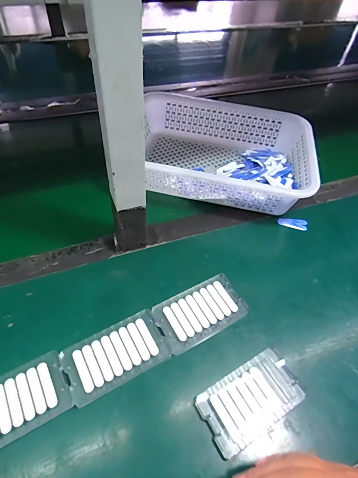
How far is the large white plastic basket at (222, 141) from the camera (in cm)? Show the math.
Endpoints: (144, 141), (319, 171)
Physical size ≈ 34.9 cm
Size in pixels = sqrt((319 - 144)^2 + (171 - 141)^2) = 178 px
Focal length ≈ 300 px
Depth = focal length * physical size / size in pixels = 300 * 34.9 / 178 = 58.8 cm
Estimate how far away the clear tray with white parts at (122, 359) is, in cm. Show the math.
Endpoints: (69, 386), (163, 337)
Physical size ≈ 13.2 cm
Size in pixels = sqrt((163 - 69)^2 + (386 - 337)^2) = 106 px
Depth = focal length * physical size / size in pixels = 300 * 13.2 / 106 = 37.4 cm
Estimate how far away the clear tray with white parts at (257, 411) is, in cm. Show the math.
Endpoints: (214, 441), (299, 383)
Physical size ≈ 12.1 cm
Size in pixels = sqrt((299 - 214)^2 + (441 - 383)^2) = 103 px
Depth = focal length * physical size / size in pixels = 300 * 12.1 / 103 = 35.2 cm
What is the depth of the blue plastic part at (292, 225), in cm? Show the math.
Endpoints: (277, 220), (307, 227)
Physical size ≈ 5.6 cm
Size in pixels = sqrt((307 - 277)^2 + (227 - 220)^2) = 31 px
Depth = focal length * physical size / size in pixels = 300 * 5.6 / 31 = 54.2 cm
